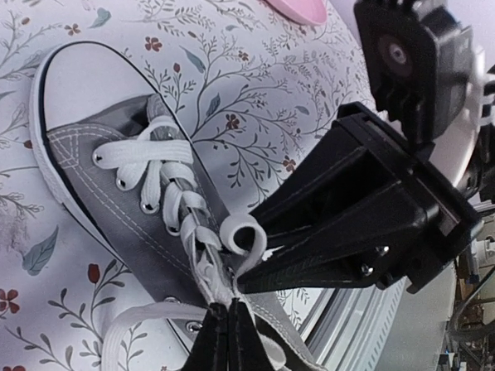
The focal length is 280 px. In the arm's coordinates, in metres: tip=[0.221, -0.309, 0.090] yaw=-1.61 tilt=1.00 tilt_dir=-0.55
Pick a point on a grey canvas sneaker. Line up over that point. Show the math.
Grey canvas sneaker: at (119, 163)
Spot straight below the gripper: (175, 303)
Gap right in the image: about -0.036 m
Gap up in the image: about 0.060 m
Image right, in the arm's axes = (cos(yaw), sin(yaw)) = (cos(-1.61), sin(-1.61)) = (-0.039, -0.999)
Image up, in the arm's axes = (-sin(yaw), cos(yaw)) = (0.999, -0.039)
Move = gap right * image right + gap up * image up = -0.036 * (-0.039, -0.999) + 0.060 * (0.999, -0.039) = (0.061, 0.034) m
New position = tip + move = (0.221, -0.309) + (0.061, 0.034) = (0.282, -0.275) m
Distance to move = sqrt(0.061^2 + 0.034^2) = 0.070 m
Lined up before the move (within 0.02 m)? 0.070 >= 0.02, so no
